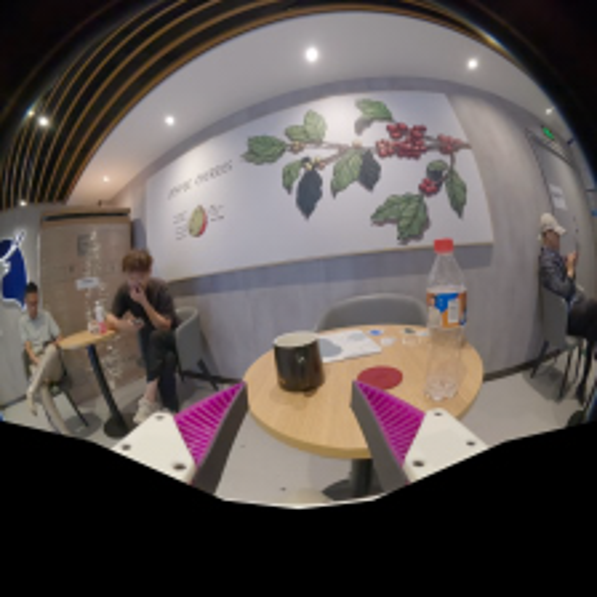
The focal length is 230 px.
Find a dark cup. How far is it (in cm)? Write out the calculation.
Pixel: (297, 363)
Opposite edges: (275, 361), (321, 361)
Size in pixels = 321 − 275 = 46 px
True size ≈ 8.6 cm
Depth = focal length × true size ÷ size in pixels = 230 × 8.6 ÷ 46 = 43.0 cm
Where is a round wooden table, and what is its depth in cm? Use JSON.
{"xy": [299, 406], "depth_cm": 38.0}
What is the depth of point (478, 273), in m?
1.231
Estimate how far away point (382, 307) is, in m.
1.320
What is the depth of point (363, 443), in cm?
26.2
